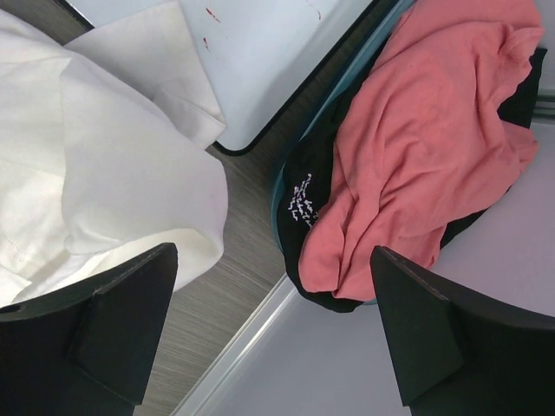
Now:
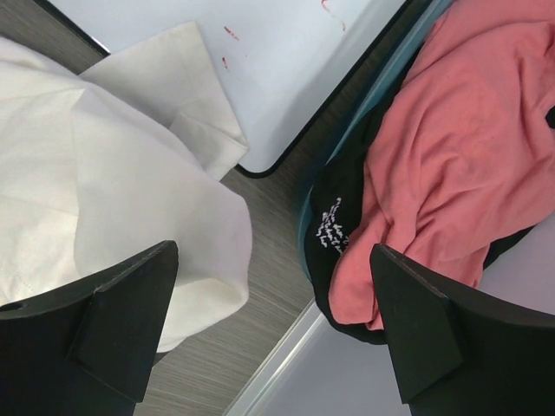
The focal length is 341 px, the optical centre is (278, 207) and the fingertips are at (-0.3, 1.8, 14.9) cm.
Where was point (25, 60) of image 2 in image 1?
[12, 27]
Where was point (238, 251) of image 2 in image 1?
[215, 208]
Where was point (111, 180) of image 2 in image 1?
[98, 143]
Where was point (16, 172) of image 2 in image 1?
[3, 136]
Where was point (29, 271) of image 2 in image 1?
[14, 230]
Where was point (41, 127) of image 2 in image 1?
[28, 92]
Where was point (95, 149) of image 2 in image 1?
[83, 115]
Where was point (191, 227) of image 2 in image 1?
[172, 187]
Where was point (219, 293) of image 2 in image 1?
[197, 247]
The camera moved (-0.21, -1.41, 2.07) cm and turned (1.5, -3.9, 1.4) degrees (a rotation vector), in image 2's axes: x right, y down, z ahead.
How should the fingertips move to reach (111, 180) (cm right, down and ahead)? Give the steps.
Same point in image 1: (98, 143)
Lens distortion: small
With the camera's turn undone = (98, 143) rotated by (-1.5, 3.9, -1.4) degrees = (126, 158)
Parallax in y = 158 - 180 = -22 px
Pixels from centre = 158 - 207 = -49 px
Depth = (focal length × move down - pixels from centre × move ahead) / parallax = (341 × (-1.41) - (-49) × 2.07) / (-22) = (-480.81 - (-101.43)) / (-22) = -379.38 / (-22) = 17.2 cm
Right of the camera = (x - centre x) × depth / focal length = (111 - 278) × 17.2 / 341 = -8.4 cm
Down from the camera = (y - centre y) × depth / focal length = (180 - 207) × 17.2 / 341 = -1.4 cm
From the fingertips = (right, down, depth) - fingertips = (-8.4, -1.4, 17.2) - (-0.3, 1.8, 14.9) = (-8.1, -3.2, 2.3) cm
Is that point where the fingertips would close? no
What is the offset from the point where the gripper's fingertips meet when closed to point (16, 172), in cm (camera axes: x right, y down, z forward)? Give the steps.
Same point in image 1: (3, 136)
Lens distortion: small
With the camera's turn undone = (3, 136) rotated by (-1.5, 3.9, -1.4) degrees = (39, 155)
Parallax in x = 39 - 16 = 23 px
Pixels from centre = 39 - 278 = -239 px
Depth = (focal length × move right - pixels from centre × move ahead) / parallax = (341 × (-0.21) - (-239) × 2.07) / 23 = (-71.61 - (-494.73)) / 23 = 423.12 / 23 = 18.4 cm
Right of the camera ≈ -14.3 cm
Down from the camera ≈ -1.9 cm
From the fingertips = (right, down, depth) - fingertips = (-14.3, -1.9, 18.4) - (-0.3, 1.8, 14.9) = (-14.0, -3.7, 3.5) cm
Is that point where the fingertips would close? no
